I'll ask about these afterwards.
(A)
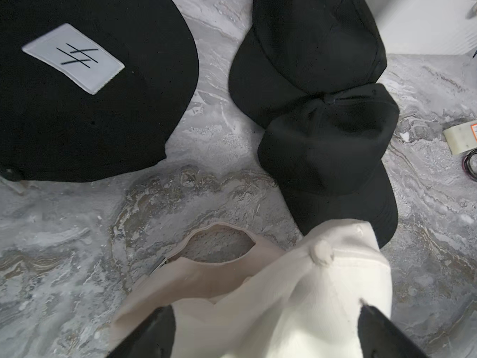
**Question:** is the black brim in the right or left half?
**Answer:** Right.

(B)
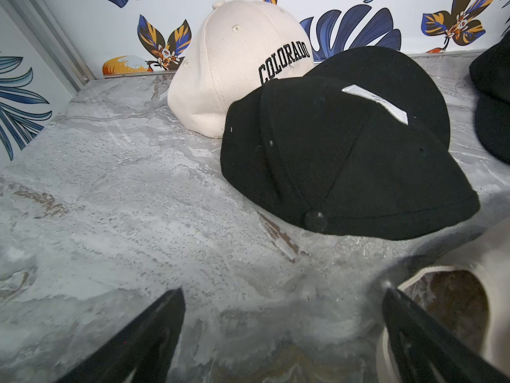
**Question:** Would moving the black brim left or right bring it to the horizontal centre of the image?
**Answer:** Left.

